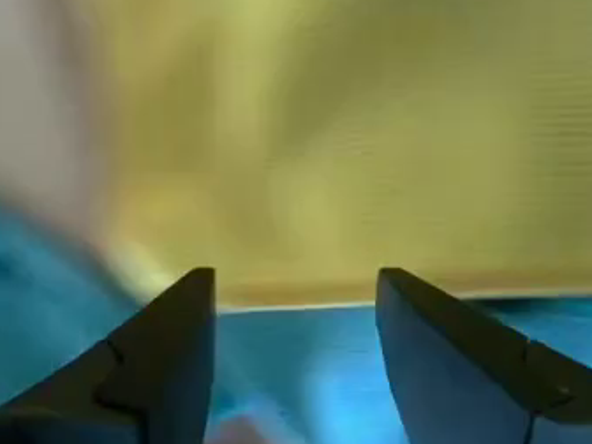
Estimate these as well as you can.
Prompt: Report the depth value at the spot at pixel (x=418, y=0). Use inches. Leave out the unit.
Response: 4.9

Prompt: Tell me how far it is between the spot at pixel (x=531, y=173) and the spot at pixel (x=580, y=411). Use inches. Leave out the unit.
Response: 3.2

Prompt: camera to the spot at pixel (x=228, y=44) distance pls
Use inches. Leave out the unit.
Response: 5.7

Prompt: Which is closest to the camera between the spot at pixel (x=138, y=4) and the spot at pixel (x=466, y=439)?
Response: spot at pixel (x=466, y=439)

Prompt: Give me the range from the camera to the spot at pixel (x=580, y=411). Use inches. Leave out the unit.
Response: 2.4

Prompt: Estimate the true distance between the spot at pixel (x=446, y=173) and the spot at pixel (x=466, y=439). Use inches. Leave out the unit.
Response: 3.1

